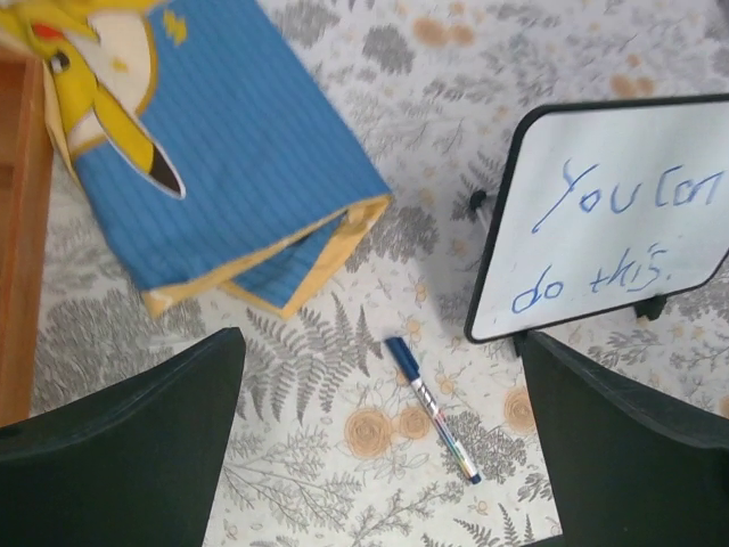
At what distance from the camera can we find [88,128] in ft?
1.252

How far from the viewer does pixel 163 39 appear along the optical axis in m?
0.438

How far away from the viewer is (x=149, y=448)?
0.301 feet

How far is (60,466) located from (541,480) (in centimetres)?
43.6

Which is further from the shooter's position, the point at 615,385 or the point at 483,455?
the point at 483,455

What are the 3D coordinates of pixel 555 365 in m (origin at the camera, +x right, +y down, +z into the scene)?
(0.048, 0.023, 0.119)

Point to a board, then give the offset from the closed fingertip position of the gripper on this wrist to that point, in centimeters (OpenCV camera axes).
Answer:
(637,217), offset (21.5, -6.6, 23.4)

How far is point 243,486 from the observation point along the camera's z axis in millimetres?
364

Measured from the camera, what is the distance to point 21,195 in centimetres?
33.8

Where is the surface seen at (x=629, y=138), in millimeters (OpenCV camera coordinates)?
(183, -93, 326)

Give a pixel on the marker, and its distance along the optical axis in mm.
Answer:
(407, 360), 412 mm

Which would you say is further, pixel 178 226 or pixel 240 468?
pixel 178 226

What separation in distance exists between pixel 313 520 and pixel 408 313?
0.597 ft

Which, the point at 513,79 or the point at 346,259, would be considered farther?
the point at 513,79

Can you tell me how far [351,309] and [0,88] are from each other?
32.1cm

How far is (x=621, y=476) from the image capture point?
8.5 centimetres

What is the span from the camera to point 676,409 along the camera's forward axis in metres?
0.084

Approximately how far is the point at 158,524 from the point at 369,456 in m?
0.316

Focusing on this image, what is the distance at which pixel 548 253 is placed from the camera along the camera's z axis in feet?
1.231
